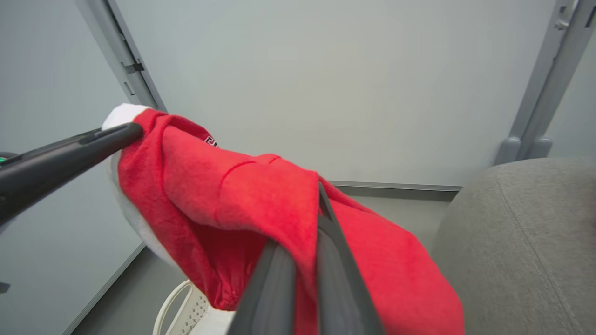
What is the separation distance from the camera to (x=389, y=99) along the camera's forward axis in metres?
0.540

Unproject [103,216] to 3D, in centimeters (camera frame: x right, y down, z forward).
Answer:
(-46.8, 12.1, 53.1)

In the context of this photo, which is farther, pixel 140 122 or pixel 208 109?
pixel 208 109

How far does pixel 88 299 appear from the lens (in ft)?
1.646

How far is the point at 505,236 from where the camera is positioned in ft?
0.808

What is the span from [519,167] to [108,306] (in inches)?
36.60

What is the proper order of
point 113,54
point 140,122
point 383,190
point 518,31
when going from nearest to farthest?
point 140,122 → point 518,31 → point 113,54 → point 383,190

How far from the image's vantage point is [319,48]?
51.2 centimetres

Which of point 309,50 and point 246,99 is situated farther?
point 246,99

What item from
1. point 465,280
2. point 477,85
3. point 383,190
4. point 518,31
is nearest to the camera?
point 465,280

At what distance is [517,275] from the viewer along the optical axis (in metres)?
0.215

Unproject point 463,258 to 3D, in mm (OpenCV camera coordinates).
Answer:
(217, 122, 294)

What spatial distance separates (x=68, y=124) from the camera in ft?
1.507

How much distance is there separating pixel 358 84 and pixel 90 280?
0.776 meters

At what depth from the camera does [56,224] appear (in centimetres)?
44.5

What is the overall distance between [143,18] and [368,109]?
616mm

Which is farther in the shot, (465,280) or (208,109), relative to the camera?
(208,109)

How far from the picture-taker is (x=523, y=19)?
0.392 meters

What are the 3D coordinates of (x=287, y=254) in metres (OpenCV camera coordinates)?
(-0.003, 0.028, 0.071)

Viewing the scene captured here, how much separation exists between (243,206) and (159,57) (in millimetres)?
719

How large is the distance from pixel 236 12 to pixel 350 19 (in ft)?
0.831

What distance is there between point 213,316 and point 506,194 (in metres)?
0.542

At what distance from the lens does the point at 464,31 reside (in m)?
0.429
